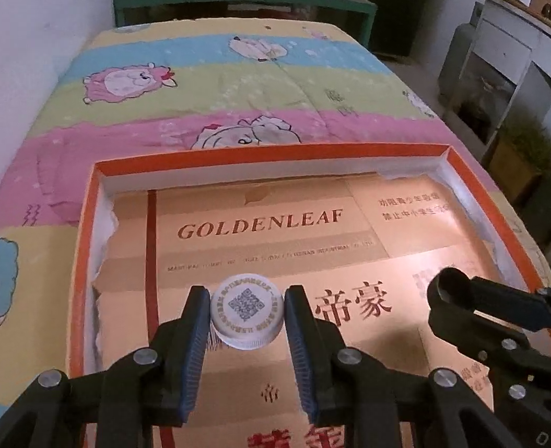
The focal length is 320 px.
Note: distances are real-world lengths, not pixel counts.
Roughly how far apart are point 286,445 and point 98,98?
36.3 centimetres

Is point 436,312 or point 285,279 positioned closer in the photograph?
point 436,312

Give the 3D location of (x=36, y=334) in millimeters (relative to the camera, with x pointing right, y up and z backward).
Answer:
(-137, -67, -140)

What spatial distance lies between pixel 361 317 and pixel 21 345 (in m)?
0.201

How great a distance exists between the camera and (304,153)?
0.762 ft

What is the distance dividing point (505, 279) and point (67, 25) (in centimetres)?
63.5

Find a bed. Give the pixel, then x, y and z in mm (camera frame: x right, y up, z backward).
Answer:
[54, 160], at (-194, 55, -230)

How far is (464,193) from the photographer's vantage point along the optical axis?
0.252 metres

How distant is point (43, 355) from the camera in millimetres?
134

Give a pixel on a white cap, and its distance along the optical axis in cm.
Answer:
(247,317), 11.5 cm

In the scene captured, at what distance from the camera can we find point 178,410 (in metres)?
0.061

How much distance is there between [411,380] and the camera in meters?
0.071

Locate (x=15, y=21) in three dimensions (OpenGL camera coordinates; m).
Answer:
(-0.272, 0.215, -0.203)

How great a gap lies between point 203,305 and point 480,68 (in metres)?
1.587

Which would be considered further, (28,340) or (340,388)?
(28,340)

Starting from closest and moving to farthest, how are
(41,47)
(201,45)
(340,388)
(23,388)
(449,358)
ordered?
(340,388), (23,388), (449,358), (41,47), (201,45)

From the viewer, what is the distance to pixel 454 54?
133.8 cm

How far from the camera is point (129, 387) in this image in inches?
2.40

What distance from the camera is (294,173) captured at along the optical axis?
243 mm
